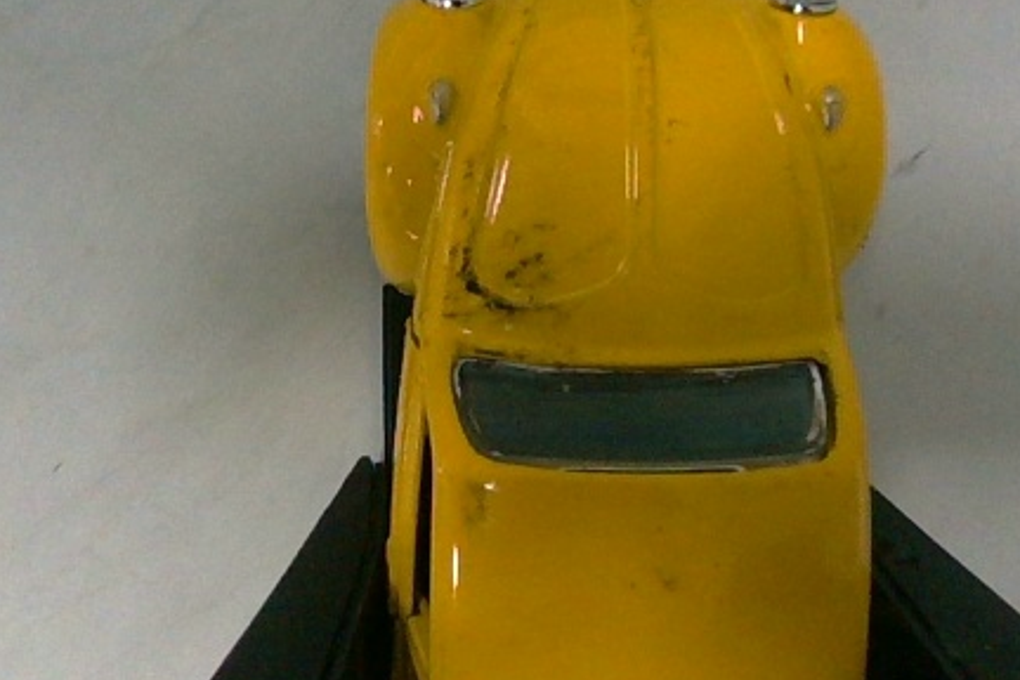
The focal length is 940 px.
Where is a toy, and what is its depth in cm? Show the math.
Position in the image: (633, 400)
Edge pixels: (402, 391), (858, 391)
Apparent size = 858 - 402 = 456 px
Physical size ≈ 3.7 cm
Distance from the camera = focal length * physical size / apparent size = 940 * 3.7 / 456 = 7.6 cm
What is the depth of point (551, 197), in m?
0.075
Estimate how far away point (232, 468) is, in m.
0.105
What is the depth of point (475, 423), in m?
0.071
